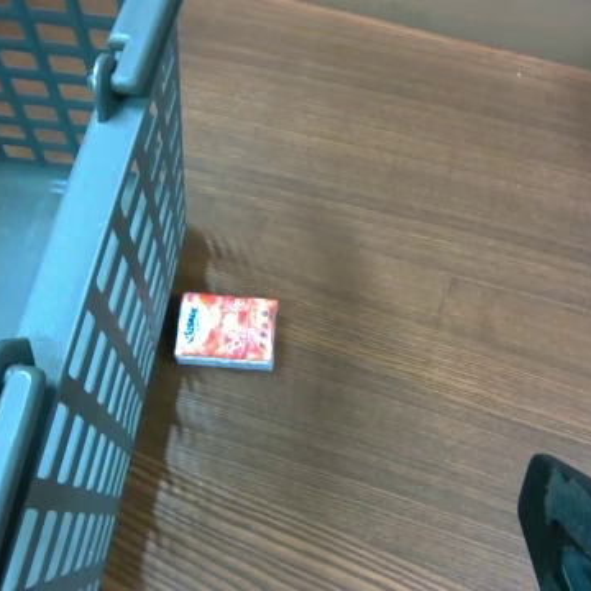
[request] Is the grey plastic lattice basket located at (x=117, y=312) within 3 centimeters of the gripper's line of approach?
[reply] No
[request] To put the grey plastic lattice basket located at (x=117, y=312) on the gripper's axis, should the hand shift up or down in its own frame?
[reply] Down
